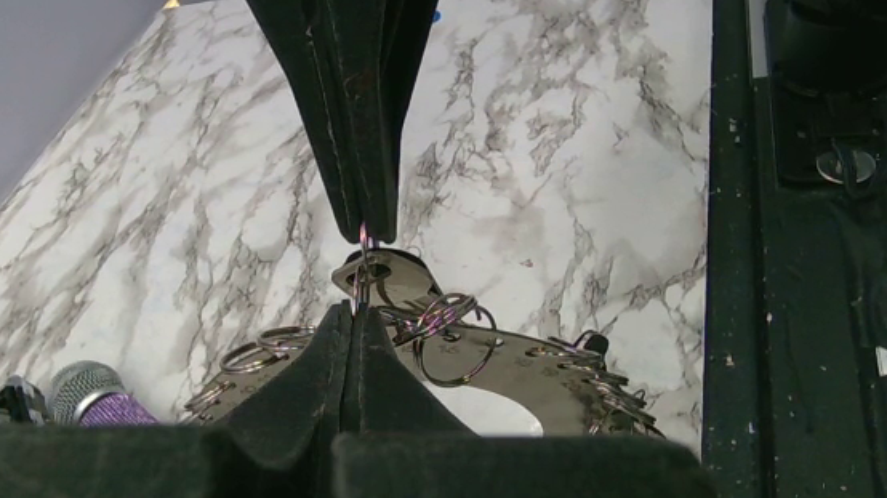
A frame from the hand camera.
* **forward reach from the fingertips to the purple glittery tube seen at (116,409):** 10 cm.
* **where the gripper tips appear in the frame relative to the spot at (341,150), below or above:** Below.
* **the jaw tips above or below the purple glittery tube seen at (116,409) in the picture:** Above.
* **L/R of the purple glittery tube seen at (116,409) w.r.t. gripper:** Left.
